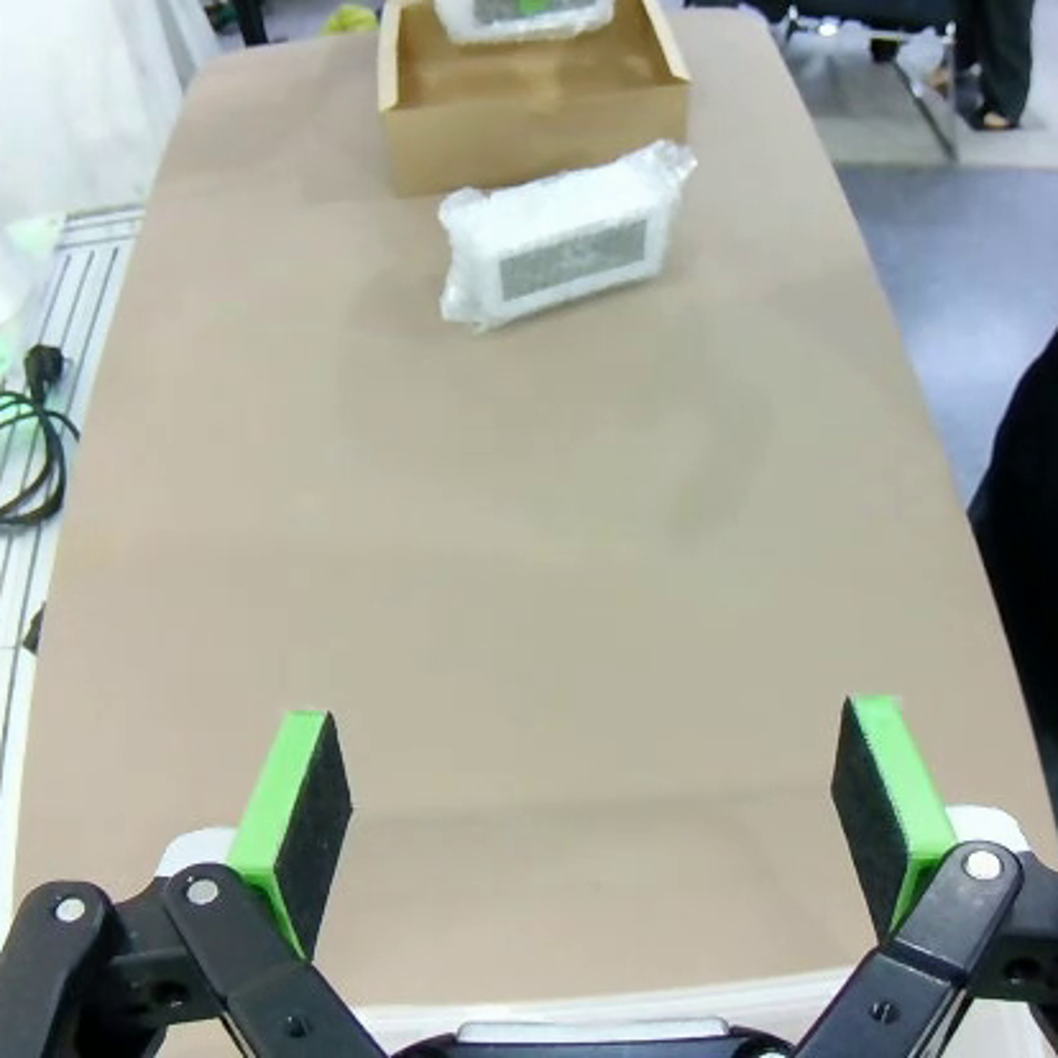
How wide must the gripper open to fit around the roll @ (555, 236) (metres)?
Something like 0.088 metres.
